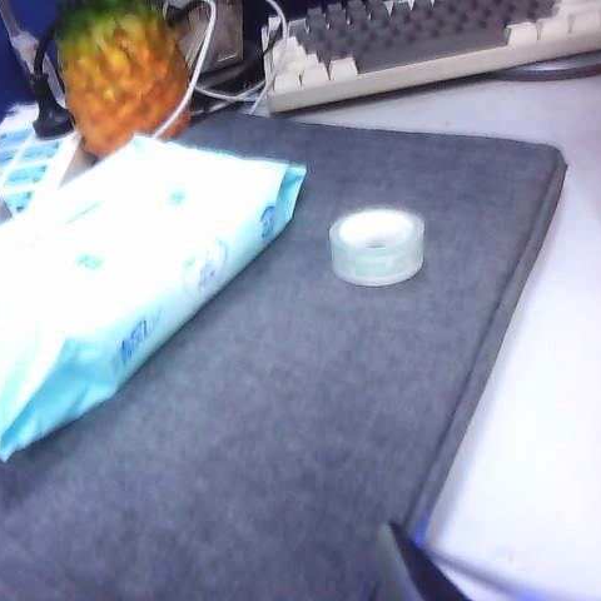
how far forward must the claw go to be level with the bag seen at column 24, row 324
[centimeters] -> 13.8 cm
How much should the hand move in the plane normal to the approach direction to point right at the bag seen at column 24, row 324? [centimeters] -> left by 7.6 cm, then down by 4.4 cm
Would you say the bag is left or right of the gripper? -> left
